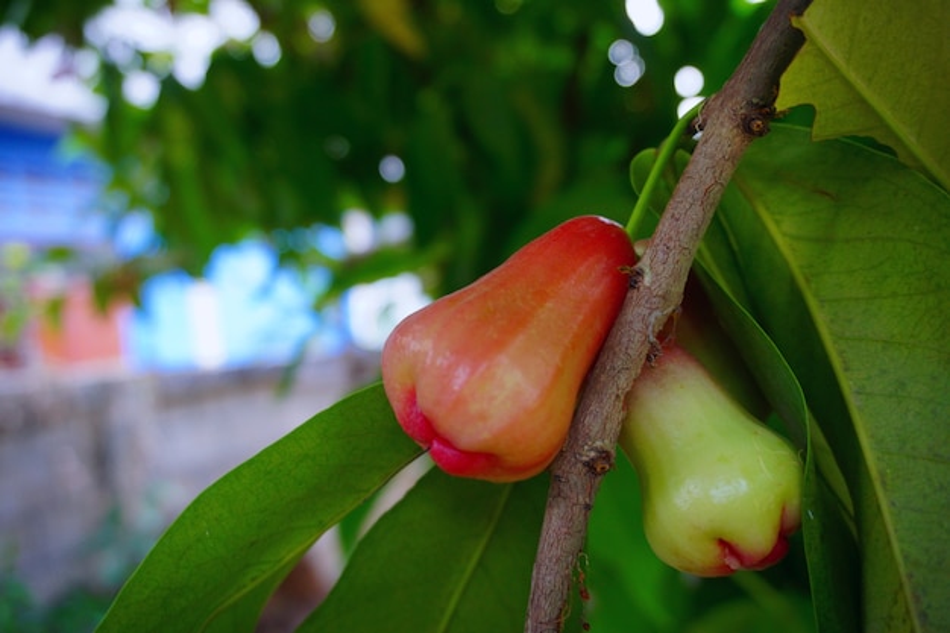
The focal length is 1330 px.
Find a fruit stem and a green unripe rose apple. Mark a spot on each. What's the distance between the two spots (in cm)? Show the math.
Fruit stem: pixel (659, 170), depth ≈ 29.3 cm
Green unripe rose apple: pixel (709, 472), depth ≈ 28.5 cm
Difference across the image ≈ 6.6 cm
Depth difference = 29.3 - 28.5 = 0.8 cm
Total distance = √(difference across the image² + depth difference²) = √(6.6² + 0.8²) = 6.6 cm
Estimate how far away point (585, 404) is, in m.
0.282
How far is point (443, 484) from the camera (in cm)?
33.6
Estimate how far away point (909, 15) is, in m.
0.281
